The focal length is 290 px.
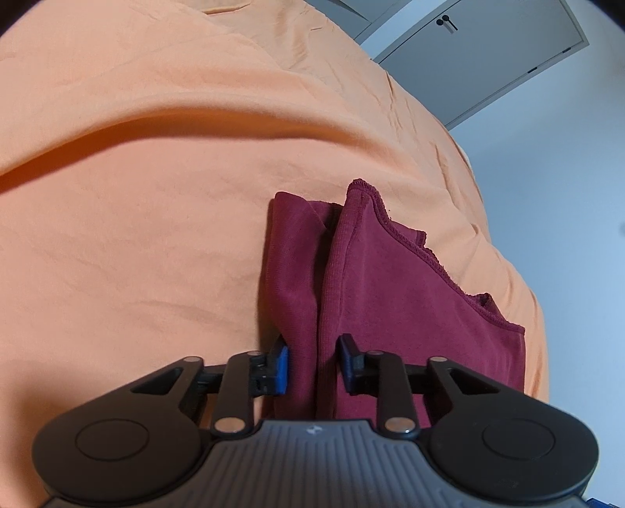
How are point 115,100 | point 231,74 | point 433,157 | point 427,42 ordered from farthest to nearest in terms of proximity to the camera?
point 427,42 → point 433,157 → point 231,74 → point 115,100

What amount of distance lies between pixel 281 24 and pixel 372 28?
153.9 cm

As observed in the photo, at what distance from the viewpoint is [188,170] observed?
150 mm

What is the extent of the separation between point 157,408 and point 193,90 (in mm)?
184

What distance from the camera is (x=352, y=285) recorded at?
0.160 meters

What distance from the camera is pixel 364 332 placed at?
16.0 centimetres

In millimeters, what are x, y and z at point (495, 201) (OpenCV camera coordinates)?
(1327, -543, 1871)

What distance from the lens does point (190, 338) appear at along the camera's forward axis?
0.404 feet

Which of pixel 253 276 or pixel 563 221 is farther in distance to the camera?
pixel 563 221

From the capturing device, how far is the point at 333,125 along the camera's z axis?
0.239 metres

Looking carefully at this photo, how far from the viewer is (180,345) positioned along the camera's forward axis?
0.391ft

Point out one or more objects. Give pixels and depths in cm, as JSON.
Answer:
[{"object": "maroon garment", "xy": [390, 296], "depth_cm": 18.4}]

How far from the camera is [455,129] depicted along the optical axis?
6.854 feet

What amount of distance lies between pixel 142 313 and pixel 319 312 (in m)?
0.082

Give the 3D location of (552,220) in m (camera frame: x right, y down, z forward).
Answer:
(1.481, -0.335, 1.393)

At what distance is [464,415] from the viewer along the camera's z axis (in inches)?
2.47

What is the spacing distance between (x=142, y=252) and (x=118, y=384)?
0.063 m

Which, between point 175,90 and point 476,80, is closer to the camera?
point 175,90
